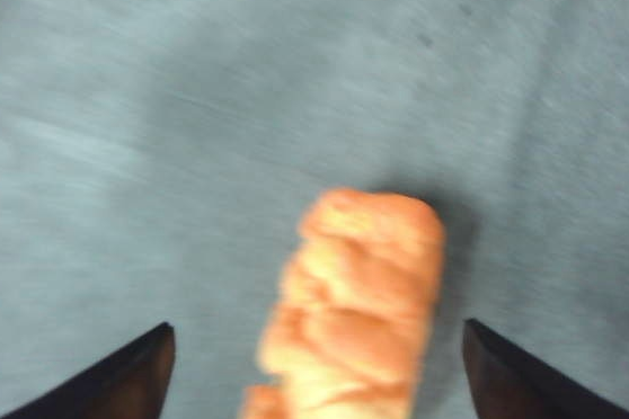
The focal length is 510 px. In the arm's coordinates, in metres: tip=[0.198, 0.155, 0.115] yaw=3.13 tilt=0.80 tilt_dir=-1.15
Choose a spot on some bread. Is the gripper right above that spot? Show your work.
Bread: pixel (348, 335)
Spot straight below the gripper: (380, 352)
Offset right in the picture ≈ -0.010 m
Offset up in the picture ≈ 0.006 m
Picture right, in the arm's axes = (cos(yaw), sin(yaw)) = (cos(3.13), sin(3.13)) = (-1.000, 0.012)
Picture up, in the arm's axes = (-sin(yaw), cos(yaw)) = (-0.012, -1.000)
Move = offset right × picture right + offset up × picture up = -0.010 × (-1.000, 0.012) + 0.006 × (-0.012, -1.000) = (0.010, -0.006) m
Goal = tip + move = (0.198, 0.155) + (0.010, -0.006) = (0.208, 0.149) m
Distance to move = √(0.010² + (-0.006)²) = 0.012 m
Lined up (within 0.02 m)? 0.012 < 0.02, so yes
